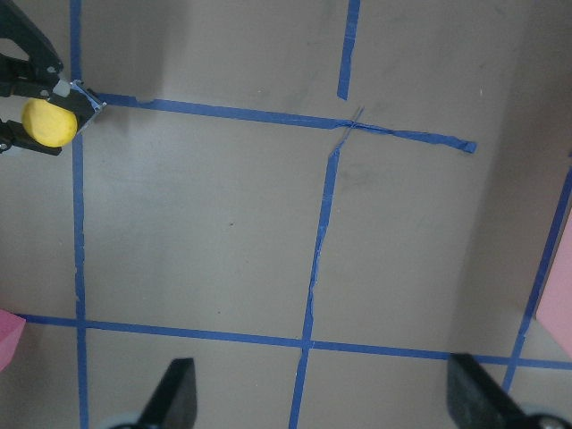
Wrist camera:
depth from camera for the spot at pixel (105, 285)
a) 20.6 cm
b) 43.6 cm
b
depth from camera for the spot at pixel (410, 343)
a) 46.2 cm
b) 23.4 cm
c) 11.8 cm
a
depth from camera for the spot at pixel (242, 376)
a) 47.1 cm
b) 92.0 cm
a
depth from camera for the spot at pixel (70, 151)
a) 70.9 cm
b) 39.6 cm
b
